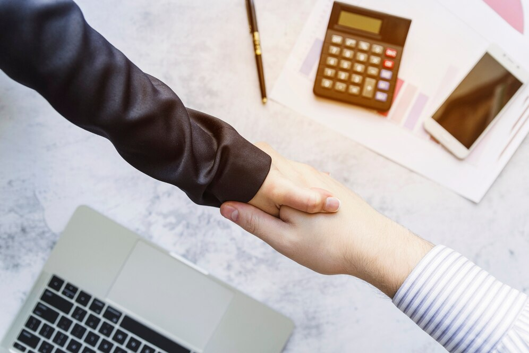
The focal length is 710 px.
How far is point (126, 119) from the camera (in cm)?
68.7
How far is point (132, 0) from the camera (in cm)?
90.6
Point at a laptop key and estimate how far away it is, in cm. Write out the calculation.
Position in the image: (56, 301)
Edge pixels: (42, 293), (71, 309)
Span in the image = sqrt((71 - 42)^2 + (309 - 293)^2) = 33 px
Real span: about 4.0 cm
Distance from the camera = focal length * real span / span in the image = 710 * 4.0 / 33 = 86.1 cm
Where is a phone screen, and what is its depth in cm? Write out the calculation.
Position in the image: (477, 100)
Edge pixels: (450, 133), (504, 67)
Span in the image = sqrt((504 - 450)^2 + (133 - 67)^2) = 85 px
Real span: about 10.7 cm
Distance from the camera = focal length * real span / span in the image = 710 * 10.7 / 85 = 89.4 cm
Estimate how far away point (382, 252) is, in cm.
80.4
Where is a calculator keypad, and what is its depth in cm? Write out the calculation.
Position in the image: (358, 70)
Edge pixels: (321, 59), (395, 81)
Span in the image = sqrt((395 - 321)^2 + (81 - 59)^2) = 77 px
Real span: about 9.8 cm
Distance from the camera = focal length * real span / span in the image = 710 * 9.8 / 77 = 90.4 cm
